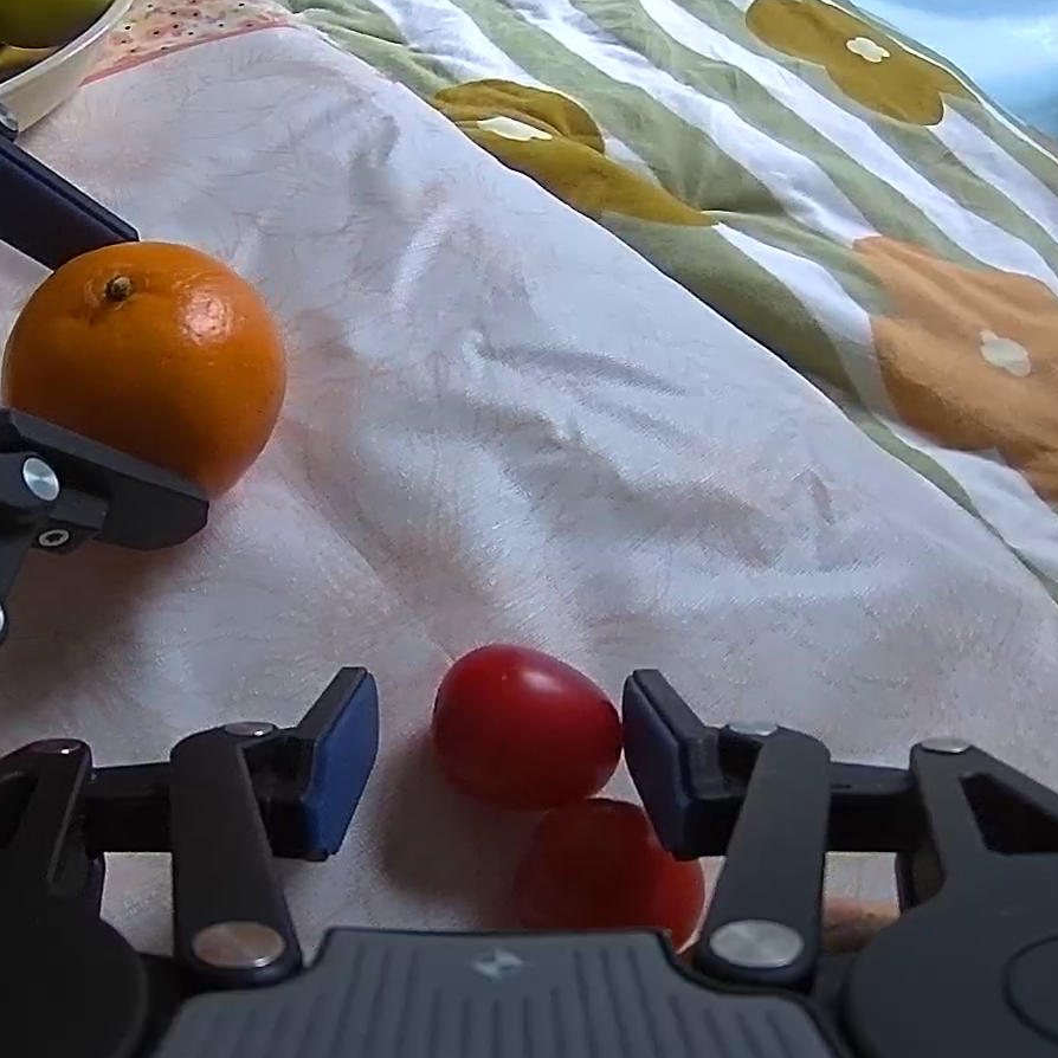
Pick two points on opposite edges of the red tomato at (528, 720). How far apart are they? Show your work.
Real span ~ 2.9 cm
Endpoints: (507, 808), (545, 655)
Apparent span = sqrt((545 - 507)**2 + (808 - 655)**2) = 158 px
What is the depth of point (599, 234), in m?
0.283
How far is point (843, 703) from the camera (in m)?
0.186
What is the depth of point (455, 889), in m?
0.148
